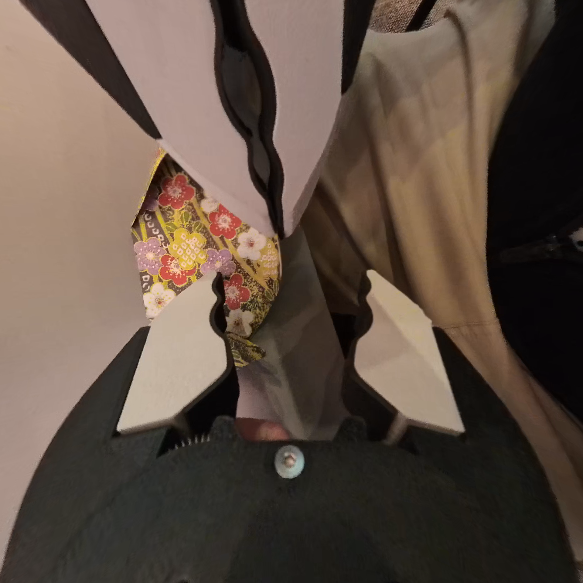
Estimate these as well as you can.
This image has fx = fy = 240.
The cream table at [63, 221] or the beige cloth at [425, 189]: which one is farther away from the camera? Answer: The beige cloth
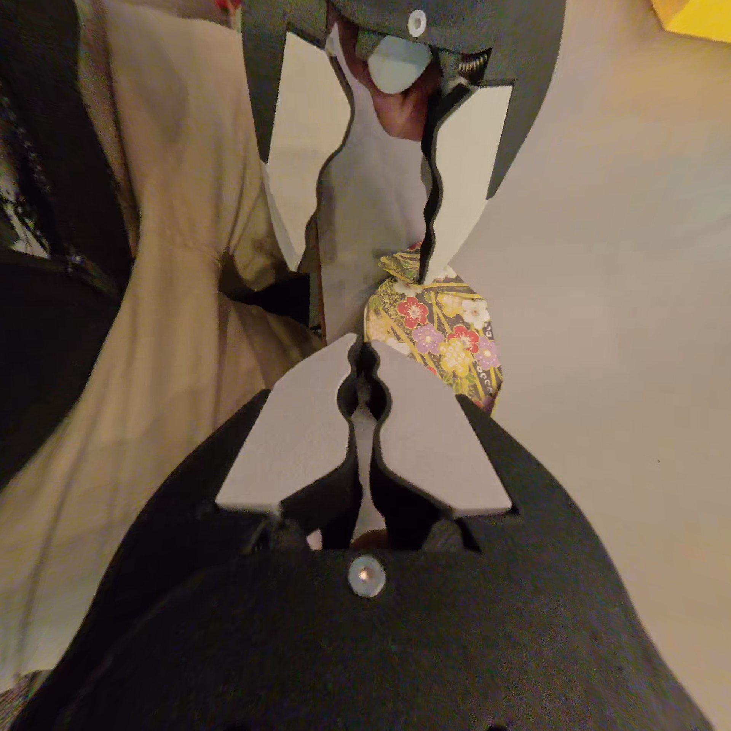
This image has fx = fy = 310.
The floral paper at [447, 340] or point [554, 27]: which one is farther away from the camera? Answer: The floral paper at [447, 340]
